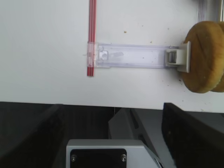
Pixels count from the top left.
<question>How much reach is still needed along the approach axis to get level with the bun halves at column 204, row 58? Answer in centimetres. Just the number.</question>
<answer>8.4</answer>
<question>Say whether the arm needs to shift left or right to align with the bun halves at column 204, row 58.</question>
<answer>right</answer>
